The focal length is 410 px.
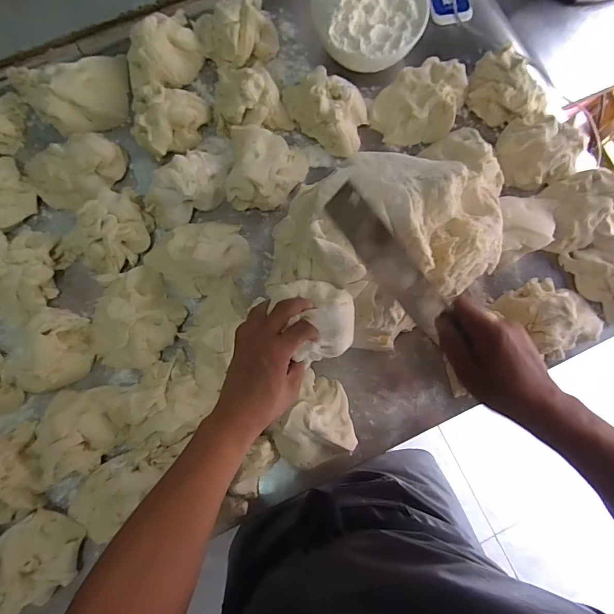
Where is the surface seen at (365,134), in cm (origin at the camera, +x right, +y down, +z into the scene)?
(9.9, -28.4, 70.5)

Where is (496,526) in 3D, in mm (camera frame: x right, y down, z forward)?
(632, 735, 1266)

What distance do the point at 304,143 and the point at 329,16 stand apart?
0.173m

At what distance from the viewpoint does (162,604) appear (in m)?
0.283

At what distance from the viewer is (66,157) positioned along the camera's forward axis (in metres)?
0.627

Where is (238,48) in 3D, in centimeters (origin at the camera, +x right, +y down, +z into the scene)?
(-10.7, -40.3, 68.7)

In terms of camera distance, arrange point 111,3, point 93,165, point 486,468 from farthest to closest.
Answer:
point 486,468
point 111,3
point 93,165

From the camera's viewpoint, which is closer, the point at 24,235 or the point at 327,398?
the point at 327,398

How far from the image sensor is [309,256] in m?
0.497

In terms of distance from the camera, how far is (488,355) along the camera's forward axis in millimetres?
351

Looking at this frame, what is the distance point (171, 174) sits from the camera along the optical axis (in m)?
0.607

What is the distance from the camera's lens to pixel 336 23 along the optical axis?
0.639 metres

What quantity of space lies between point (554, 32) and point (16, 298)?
1080mm

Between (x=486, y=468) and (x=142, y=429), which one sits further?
(x=486, y=468)

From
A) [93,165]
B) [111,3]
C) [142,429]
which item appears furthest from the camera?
[111,3]

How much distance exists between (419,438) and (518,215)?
3.229 ft

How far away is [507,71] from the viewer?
0.650m

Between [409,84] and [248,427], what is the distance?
60.0cm

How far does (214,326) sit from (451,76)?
539 millimetres

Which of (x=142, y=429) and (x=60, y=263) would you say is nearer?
(x=142, y=429)

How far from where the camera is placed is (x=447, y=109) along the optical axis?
661mm

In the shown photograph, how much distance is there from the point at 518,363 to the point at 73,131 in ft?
2.375

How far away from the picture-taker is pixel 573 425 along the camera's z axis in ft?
1.048
